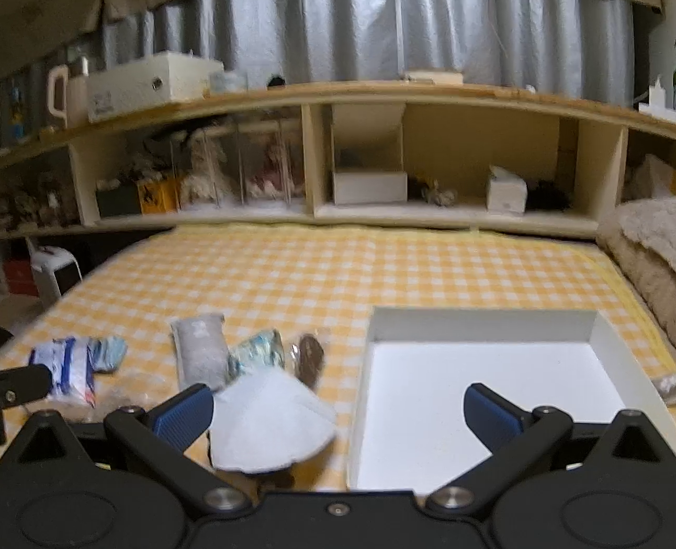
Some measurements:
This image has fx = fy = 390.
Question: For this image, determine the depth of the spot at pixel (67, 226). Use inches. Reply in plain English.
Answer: The spot at pixel (67, 226) sits 39.8 in from the camera.

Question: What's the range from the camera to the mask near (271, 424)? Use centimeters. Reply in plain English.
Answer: The range from the camera to the mask near (271, 424) is 32.0 cm.

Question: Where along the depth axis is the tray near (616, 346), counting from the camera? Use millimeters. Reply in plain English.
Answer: The tray near (616, 346) sits 395 mm from the camera.

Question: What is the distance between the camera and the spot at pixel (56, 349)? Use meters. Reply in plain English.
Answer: The camera sees the spot at pixel (56, 349) at a depth of 0.403 m.

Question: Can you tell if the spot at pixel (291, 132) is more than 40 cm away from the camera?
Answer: Yes.

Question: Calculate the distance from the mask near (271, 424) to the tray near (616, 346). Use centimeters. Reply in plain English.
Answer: The distance from the mask near (271, 424) to the tray near (616, 346) is 42.1 cm.

